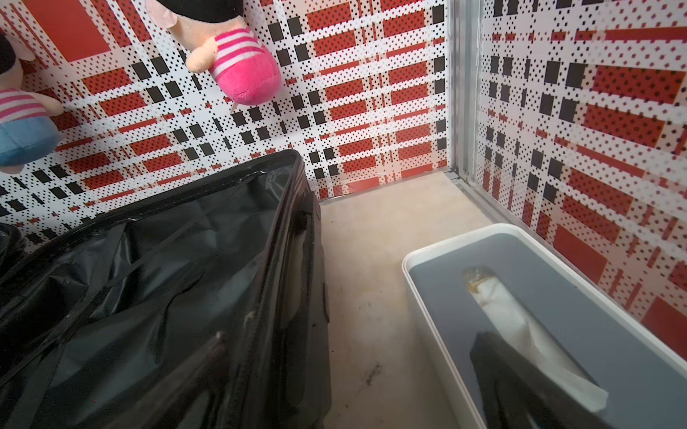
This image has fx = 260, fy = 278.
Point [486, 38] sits 15 inches from the camera.
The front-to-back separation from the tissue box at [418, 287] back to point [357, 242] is 6 inches.
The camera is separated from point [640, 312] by 11 inches.
